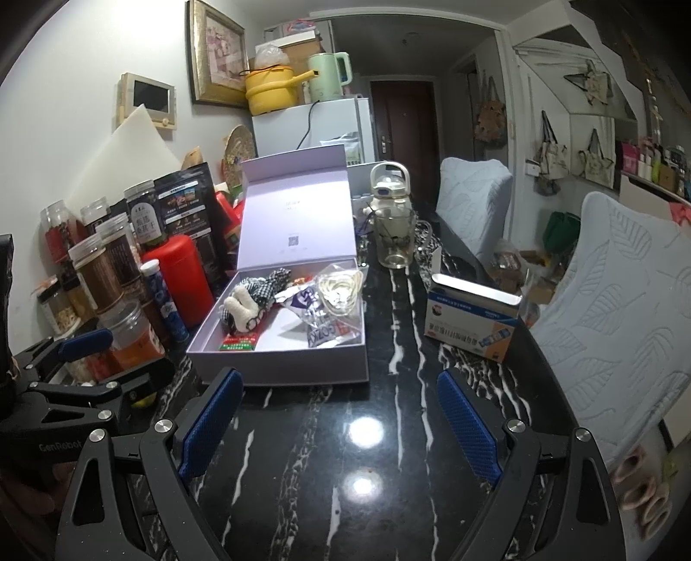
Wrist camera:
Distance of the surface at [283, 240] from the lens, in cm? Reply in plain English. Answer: The distance between the lens and the surface at [283, 240] is 47.7 cm.
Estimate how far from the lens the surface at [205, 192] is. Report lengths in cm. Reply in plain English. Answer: Relative to the camera, the surface at [205, 192] sits at a depth of 45.3 cm.
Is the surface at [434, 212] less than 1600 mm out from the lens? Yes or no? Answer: Yes.
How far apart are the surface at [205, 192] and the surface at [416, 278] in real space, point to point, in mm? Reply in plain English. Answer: The segment joining the surface at [205, 192] and the surface at [416, 278] has a length of 448 mm.
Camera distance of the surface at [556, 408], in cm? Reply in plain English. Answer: The distance between the lens and the surface at [556, 408] is 20.7 cm.
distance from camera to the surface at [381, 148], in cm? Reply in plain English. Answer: Seen from the camera, the surface at [381, 148] lies at a depth of 344.7 cm.
